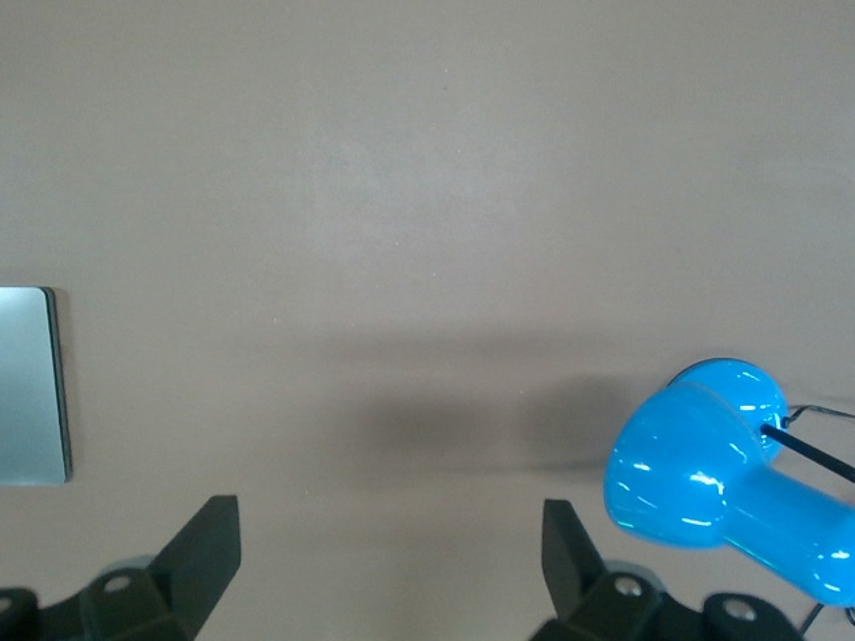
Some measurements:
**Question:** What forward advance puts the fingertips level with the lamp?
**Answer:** 13.7 cm.

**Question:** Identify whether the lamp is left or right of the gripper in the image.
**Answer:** Right.

